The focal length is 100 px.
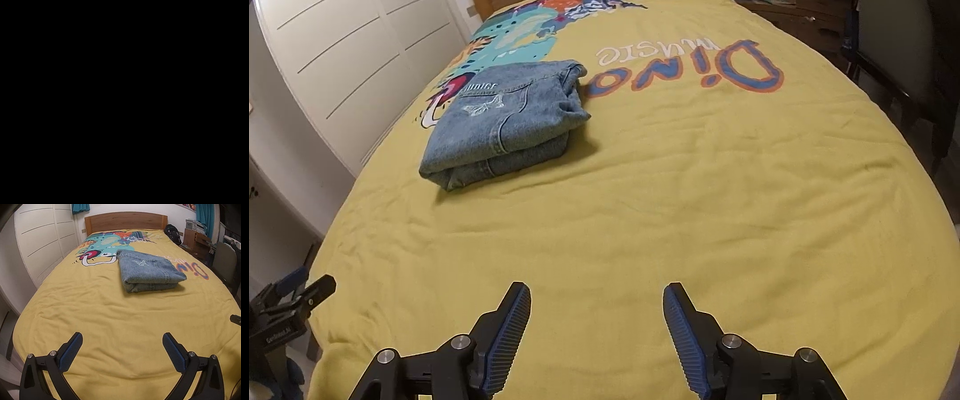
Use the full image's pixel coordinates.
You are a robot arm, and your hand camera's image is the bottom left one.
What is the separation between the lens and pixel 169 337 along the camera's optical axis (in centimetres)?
9.2

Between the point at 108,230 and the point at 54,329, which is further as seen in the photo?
the point at 108,230

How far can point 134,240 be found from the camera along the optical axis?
99.0 cm

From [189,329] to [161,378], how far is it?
16.5 cm

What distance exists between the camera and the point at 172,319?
0.840 ft

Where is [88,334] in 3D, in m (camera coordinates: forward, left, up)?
(0.247, 0.089, -0.090)

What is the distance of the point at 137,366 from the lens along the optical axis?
0.602 feet

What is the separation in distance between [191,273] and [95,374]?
0.635 metres

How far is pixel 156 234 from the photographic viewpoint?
1.158 meters

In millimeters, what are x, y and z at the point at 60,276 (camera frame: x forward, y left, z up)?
(499, 374, 162)

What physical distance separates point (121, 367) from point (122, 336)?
82 mm

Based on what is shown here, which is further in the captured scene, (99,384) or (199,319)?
(199,319)

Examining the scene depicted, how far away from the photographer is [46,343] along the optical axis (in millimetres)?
219

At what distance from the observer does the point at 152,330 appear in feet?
0.791

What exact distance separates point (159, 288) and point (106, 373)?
32.9 centimetres

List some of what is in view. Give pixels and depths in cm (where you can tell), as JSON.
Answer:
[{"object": "wooden headboard", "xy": [126, 222]}, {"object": "yellow bedspread", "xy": [105, 318], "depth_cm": 27.8}]

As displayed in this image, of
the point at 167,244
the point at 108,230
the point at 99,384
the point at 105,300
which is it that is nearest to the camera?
the point at 99,384

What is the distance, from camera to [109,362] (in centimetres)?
19.6
